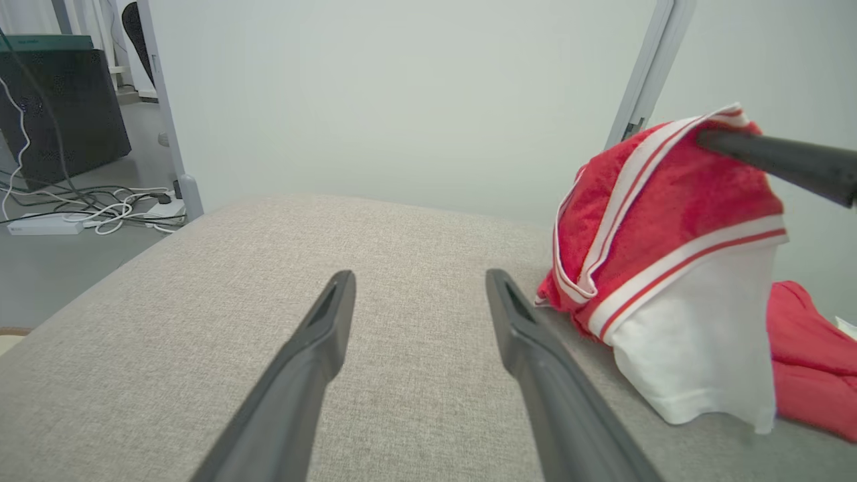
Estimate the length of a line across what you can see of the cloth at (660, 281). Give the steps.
Real size ~ 18.4 cm
Opposite edges: (652, 406), (672, 122)
Size in pixels = sqrt((672 - 652)**2 + (406 - 122)**2) = 285 px
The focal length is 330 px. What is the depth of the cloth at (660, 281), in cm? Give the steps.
Distance = focal length * real size / size in pixels = 330 * 18.4 / 285 = 21.3 cm
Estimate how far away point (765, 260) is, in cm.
18.9
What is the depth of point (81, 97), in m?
1.235
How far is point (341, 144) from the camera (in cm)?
73.1
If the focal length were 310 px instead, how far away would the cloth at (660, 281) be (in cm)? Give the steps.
Distance = focal length * real size / size in pixels = 310 * 18.4 / 285 = 20.0 cm
